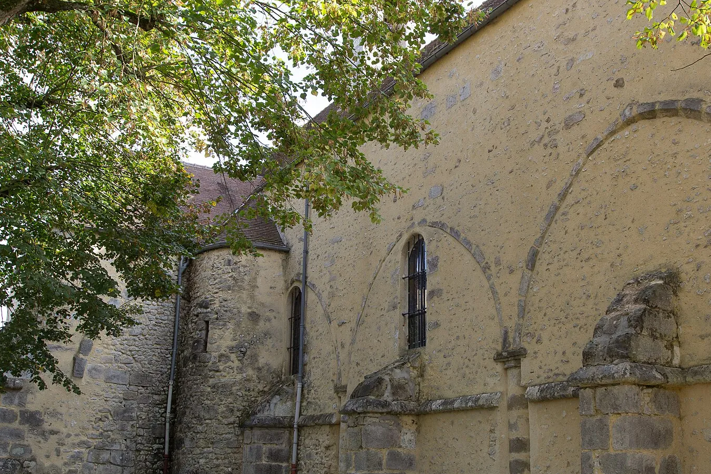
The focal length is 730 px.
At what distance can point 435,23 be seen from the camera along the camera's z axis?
8187 millimetres

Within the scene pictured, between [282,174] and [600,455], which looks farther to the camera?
[282,174]

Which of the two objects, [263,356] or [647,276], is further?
[263,356]

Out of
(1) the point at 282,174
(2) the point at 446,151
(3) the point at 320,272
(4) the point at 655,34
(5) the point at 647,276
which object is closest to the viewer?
(4) the point at 655,34

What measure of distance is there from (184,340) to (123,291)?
162cm

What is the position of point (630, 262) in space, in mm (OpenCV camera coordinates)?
(2791, 258, 7213)

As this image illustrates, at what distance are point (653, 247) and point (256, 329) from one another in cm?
933

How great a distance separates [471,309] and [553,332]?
1624 mm

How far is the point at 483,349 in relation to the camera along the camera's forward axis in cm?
913

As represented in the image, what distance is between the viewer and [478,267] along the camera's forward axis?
9.50 m

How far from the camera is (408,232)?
1121 cm

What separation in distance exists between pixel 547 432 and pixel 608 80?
3.96 metres

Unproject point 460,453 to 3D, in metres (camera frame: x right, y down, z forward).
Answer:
(1.36, 2.81, 9.20)

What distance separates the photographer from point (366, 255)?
40.4 feet

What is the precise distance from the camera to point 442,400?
31.3ft

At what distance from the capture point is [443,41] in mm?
8453

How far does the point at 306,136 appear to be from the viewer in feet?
27.1

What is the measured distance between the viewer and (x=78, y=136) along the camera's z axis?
9364mm

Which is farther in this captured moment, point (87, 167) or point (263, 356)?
point (263, 356)

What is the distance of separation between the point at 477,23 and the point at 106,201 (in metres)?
5.31

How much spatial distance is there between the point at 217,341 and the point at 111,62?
7710 mm

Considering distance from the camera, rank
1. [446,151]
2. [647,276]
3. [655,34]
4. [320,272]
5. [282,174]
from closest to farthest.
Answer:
[655,34] < [647,276] < [282,174] < [446,151] < [320,272]

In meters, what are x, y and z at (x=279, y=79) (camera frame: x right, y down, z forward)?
(-0.85, -1.77, 8.44)
